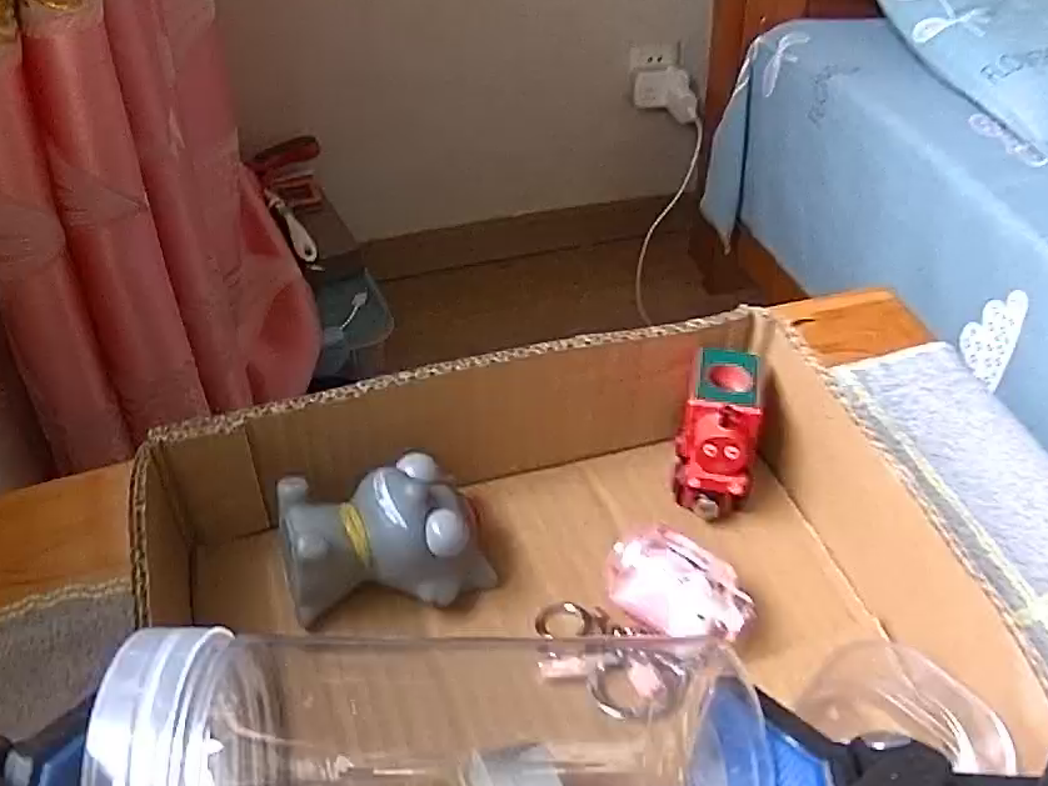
Which way do you tap the grey toy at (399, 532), left or right in this view, to open the gap between it and the red toy train?
a) left
b) right

a) left

In top-left-origin pixel coordinates, is the y of the grey toy minus the y of the red toy train positive or negative?
a) positive
b) negative

a) positive

Select false or true: the red toy train is to the right of the grey toy.
a) false
b) true

b) true

Ranked by vertical place in the image, with rank 1 nearest the top edge, which of the red toy train or the grey toy has the higher-numbered rank?
a) the grey toy
b) the red toy train

a) the grey toy

